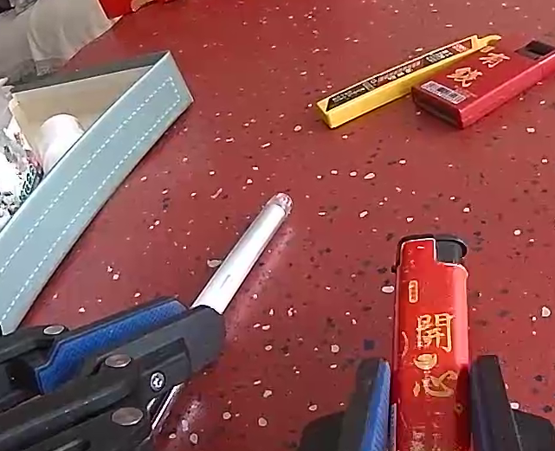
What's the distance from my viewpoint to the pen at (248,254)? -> 19.1 centimeters
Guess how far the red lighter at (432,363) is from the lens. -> 11.7 centimeters
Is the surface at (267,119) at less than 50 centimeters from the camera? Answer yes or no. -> yes
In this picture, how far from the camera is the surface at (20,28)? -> 181.0 centimeters
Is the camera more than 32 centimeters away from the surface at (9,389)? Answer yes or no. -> no
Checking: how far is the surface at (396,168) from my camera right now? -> 20.7 centimeters
